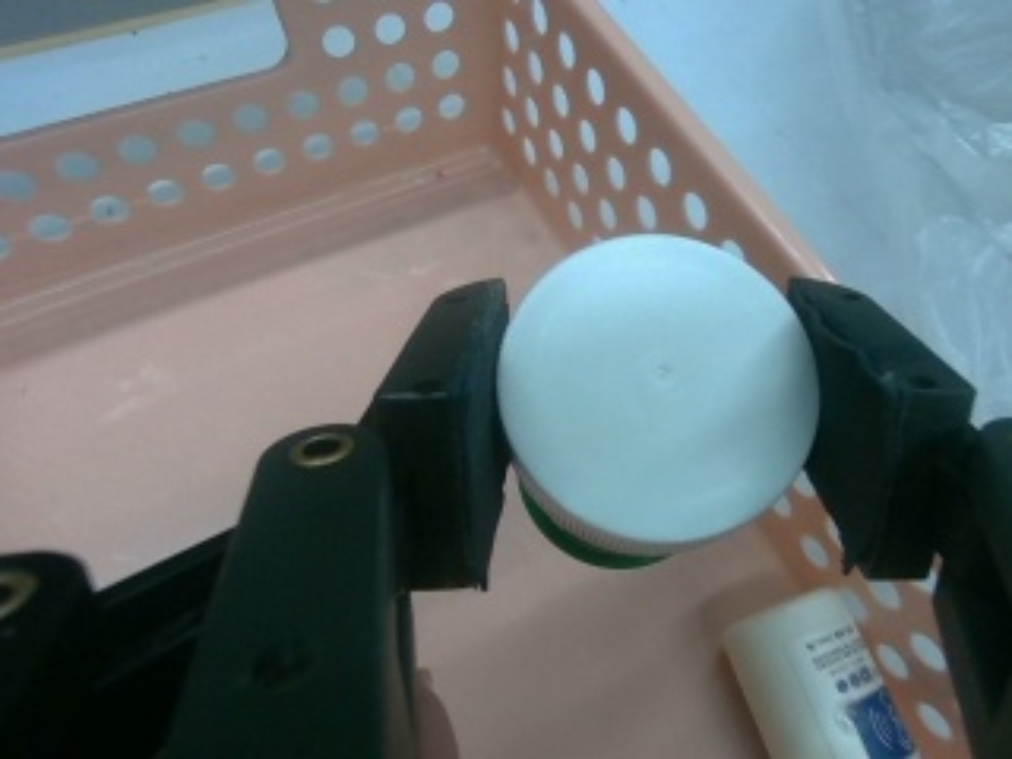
Suppose the arm on whichever side of the frame is closer handles the white-lidded jar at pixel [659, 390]. Is that the right-side arm? yes
If this image were displayed mirrored, would the white-lidded jar show up on the left or right half? left
